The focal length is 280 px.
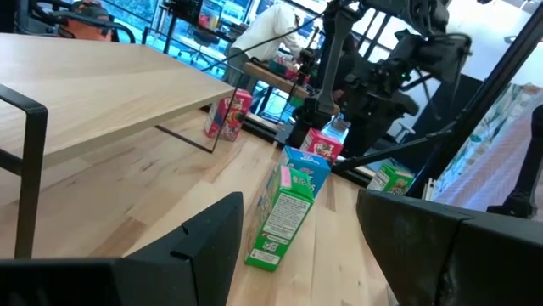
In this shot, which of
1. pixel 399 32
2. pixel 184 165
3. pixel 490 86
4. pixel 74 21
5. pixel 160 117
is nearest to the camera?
pixel 160 117

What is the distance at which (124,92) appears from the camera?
0.956ft

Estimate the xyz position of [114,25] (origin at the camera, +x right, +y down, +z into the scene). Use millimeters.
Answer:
(-1817, -1490, 3096)

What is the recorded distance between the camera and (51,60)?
0.280 m

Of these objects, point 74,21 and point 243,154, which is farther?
point 74,21

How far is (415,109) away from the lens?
52.7 centimetres

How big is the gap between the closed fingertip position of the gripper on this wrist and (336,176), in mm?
689

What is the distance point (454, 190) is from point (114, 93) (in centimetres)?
380.8

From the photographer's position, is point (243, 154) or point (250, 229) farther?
point (243, 154)

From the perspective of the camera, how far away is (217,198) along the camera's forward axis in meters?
0.456

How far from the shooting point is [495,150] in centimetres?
290.3

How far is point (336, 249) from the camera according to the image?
1.547 feet

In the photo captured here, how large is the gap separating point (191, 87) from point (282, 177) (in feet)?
0.650

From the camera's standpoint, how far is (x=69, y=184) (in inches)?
13.63

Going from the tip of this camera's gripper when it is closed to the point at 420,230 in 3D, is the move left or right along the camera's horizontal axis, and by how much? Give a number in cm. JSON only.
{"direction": "right", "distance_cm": 2.6}

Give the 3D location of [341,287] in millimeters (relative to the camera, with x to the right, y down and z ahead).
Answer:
(96, 189, 392)

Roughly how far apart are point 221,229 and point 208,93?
367 millimetres

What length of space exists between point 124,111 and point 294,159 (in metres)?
0.239

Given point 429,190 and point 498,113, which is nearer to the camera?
point 429,190

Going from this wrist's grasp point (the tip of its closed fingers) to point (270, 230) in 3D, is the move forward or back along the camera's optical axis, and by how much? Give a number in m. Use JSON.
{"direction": "forward", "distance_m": 0.221}

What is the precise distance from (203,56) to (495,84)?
435.9 cm

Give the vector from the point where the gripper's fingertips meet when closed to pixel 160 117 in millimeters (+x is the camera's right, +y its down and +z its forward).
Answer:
(-128, -59, 175)

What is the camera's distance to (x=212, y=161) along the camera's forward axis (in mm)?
556

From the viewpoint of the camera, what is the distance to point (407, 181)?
24.06 inches

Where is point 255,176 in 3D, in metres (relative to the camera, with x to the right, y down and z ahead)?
(-0.039, 0.043, 0.579)

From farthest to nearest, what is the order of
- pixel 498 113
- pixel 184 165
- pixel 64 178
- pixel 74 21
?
pixel 498 113, pixel 74 21, pixel 184 165, pixel 64 178

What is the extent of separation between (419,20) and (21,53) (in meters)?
0.596
